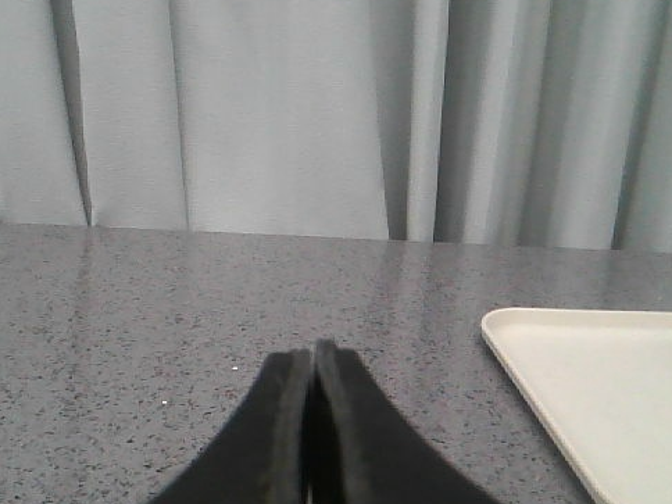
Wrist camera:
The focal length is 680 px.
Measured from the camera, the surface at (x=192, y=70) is 60 cm away.
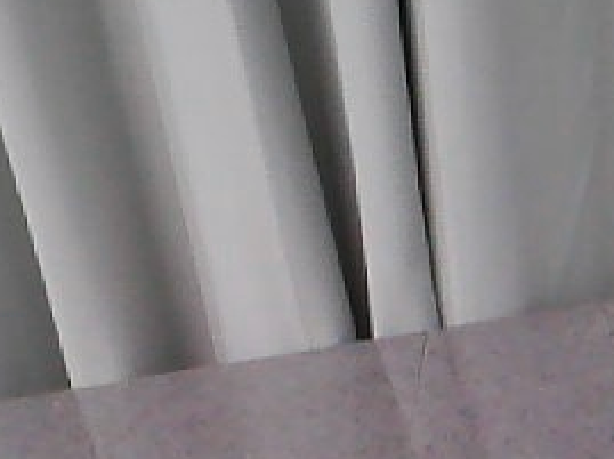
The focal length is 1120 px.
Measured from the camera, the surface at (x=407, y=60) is 64 cm away.
